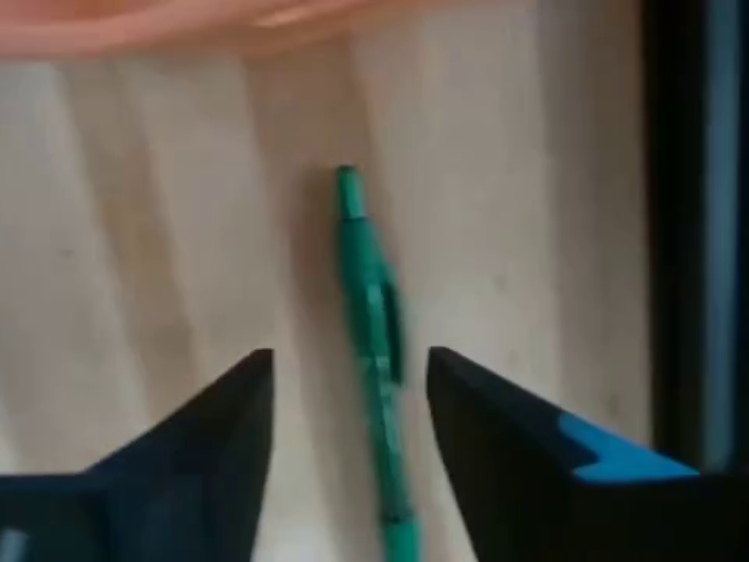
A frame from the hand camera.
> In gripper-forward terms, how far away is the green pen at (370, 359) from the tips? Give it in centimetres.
The forward offset of the green pen at (370, 359) from the gripper's fingertips along the approach axis is 2.7 cm.
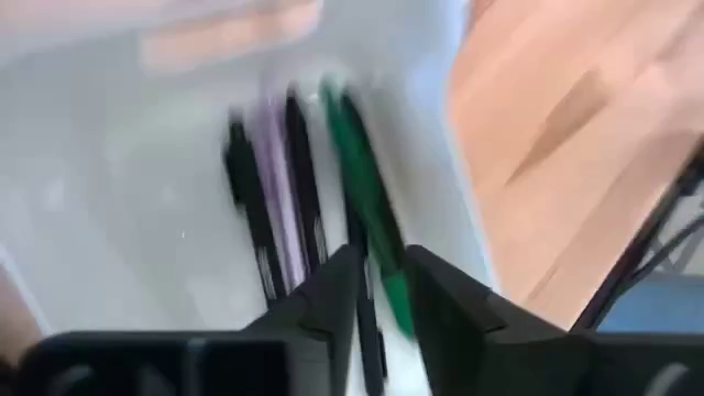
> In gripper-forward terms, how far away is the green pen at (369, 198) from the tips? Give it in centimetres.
The forward offset of the green pen at (369, 198) from the gripper's fingertips along the approach axis is 7.8 cm.
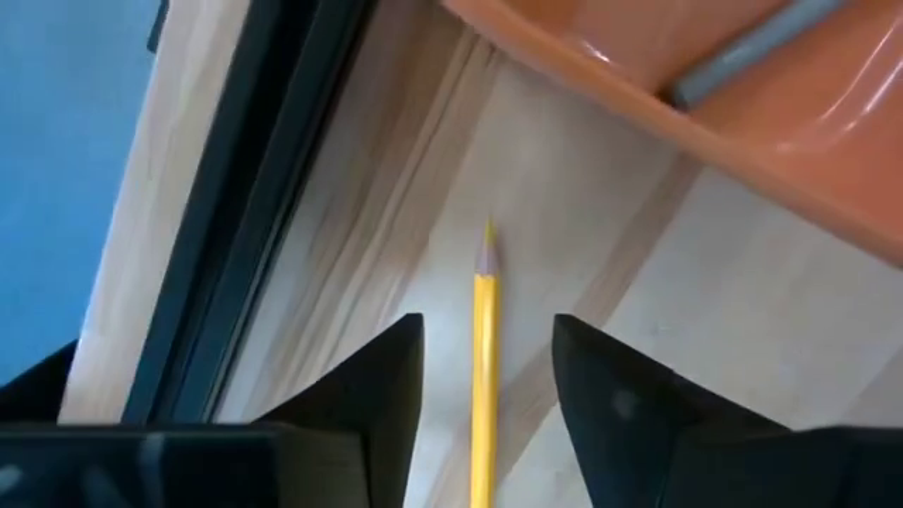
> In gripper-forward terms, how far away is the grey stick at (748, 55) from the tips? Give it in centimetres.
The forward offset of the grey stick at (748, 55) from the gripper's fingertips along the approach axis is 2.6 cm.
